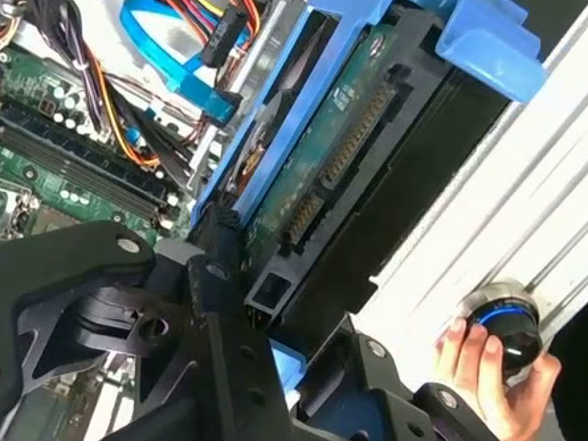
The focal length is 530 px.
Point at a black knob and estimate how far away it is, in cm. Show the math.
Location: (511, 319)
Edges: (492, 301), (532, 360)
Span in the image = sqrt((532 - 492)**2 + (360 - 301)**2) = 71 px
Actual span ~ 6.0 cm
Depth = focal length * actual span / span in the image = 530 * 6.0 / 71 = 44.8 cm
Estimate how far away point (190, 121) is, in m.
0.38
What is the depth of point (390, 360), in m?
0.12
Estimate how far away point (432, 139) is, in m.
0.11
